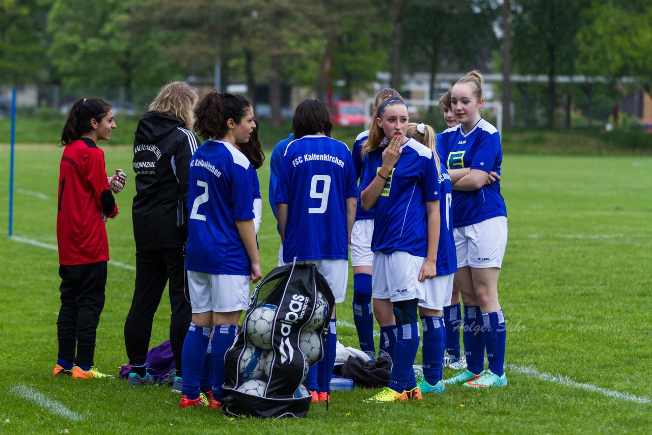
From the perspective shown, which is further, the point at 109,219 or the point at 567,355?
the point at 109,219

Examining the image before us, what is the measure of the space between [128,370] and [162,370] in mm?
276

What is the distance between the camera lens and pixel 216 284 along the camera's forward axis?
9.51 meters

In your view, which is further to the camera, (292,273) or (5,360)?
(5,360)

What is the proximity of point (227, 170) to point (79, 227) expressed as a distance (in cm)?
247

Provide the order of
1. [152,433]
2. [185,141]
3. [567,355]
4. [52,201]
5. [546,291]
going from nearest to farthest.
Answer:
[152,433] → [185,141] → [567,355] → [546,291] → [52,201]

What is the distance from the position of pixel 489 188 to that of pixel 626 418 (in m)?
2.26

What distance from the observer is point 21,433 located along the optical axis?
29.3 feet

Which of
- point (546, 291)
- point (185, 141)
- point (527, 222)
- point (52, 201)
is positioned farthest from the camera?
point (52, 201)

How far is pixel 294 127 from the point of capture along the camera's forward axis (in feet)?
33.2

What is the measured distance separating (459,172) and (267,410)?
93.0 inches

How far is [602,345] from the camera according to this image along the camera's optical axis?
1305 centimetres

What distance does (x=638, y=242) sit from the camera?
25.5 m

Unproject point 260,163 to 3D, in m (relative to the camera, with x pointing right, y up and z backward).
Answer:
(-0.45, 0.37, -11.12)

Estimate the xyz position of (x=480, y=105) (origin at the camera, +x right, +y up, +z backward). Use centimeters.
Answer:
(103, 75, -1081)

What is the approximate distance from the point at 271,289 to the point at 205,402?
933 mm

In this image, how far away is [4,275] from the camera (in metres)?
20.4

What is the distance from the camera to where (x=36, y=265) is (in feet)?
71.7

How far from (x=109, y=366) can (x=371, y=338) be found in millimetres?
2042

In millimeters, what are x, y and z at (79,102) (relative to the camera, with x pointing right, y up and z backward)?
(-1759, 822, -11562)

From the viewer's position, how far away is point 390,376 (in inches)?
401

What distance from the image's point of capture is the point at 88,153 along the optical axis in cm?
1136
